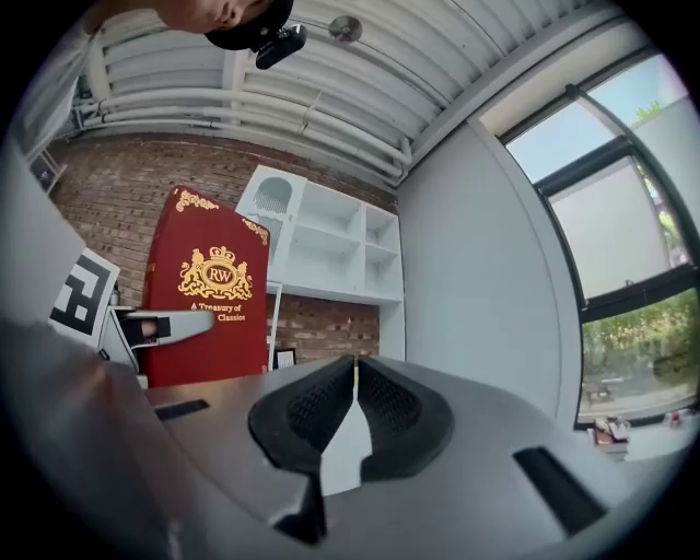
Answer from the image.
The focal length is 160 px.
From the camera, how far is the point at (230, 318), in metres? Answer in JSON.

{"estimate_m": 0.180}

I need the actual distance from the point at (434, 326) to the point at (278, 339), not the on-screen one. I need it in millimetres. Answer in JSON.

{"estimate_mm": 1054}

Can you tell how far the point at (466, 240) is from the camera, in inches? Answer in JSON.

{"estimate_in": 38.4}

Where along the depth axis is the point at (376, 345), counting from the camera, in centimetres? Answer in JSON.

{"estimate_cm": 117.7}

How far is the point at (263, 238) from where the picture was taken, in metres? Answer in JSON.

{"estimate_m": 0.249}

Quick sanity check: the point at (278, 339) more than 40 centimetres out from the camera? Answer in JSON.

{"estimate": true}

